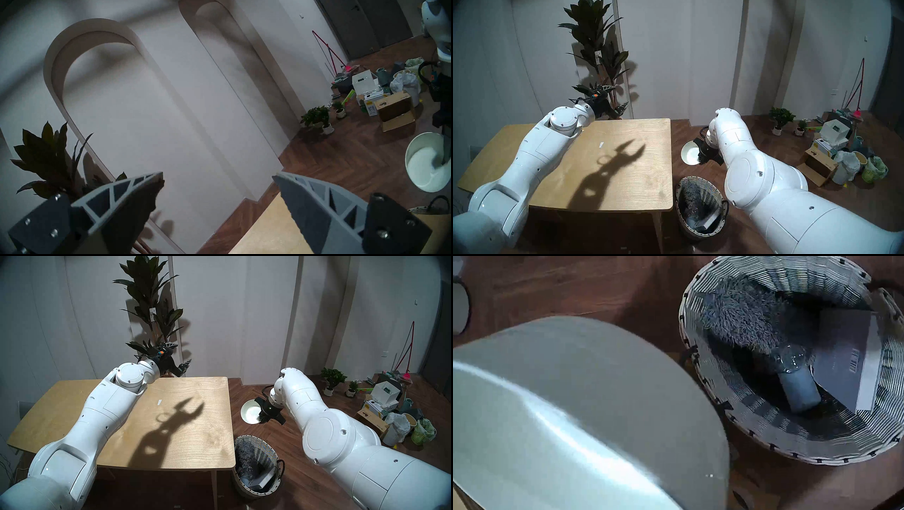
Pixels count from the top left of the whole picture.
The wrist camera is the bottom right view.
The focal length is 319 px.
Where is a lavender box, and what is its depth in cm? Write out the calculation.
Pixel: (844, 354)
Endpoints: (841, 403), (851, 309)
Size in pixels = √((851 − 841)² + (403 − 309)²) = 95 px
Physical size ≈ 16.3 cm
Distance = focal length × physical size / size in pixels = 319 × 16.3 / 95 = 54.7 cm
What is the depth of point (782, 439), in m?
0.549
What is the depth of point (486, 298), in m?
1.132
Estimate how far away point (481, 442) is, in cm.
13.6
